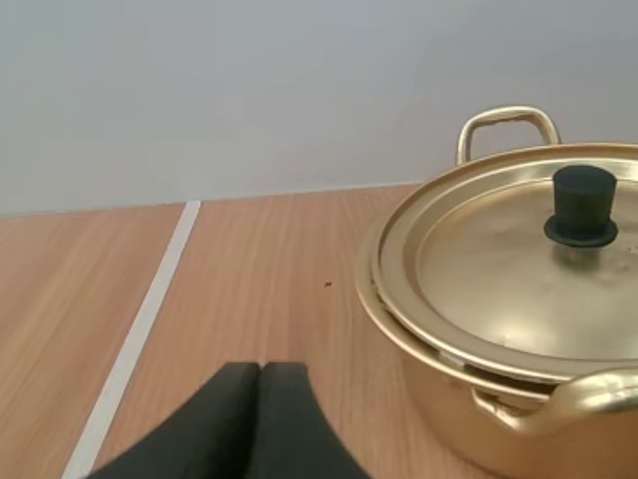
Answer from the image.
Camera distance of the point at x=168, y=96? The point at x=168, y=96 sits about 45.9 cm away.
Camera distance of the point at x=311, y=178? The point at x=311, y=178 sits about 49.0 cm away.
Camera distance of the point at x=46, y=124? The point at x=46, y=124 sits about 47.5 cm away.
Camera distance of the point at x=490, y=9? The point at x=490, y=9 sits about 41.3 cm away.
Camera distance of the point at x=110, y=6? The point at x=110, y=6 sits about 42.5 cm away.
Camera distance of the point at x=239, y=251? The point at x=239, y=251 sits about 44.0 cm away.
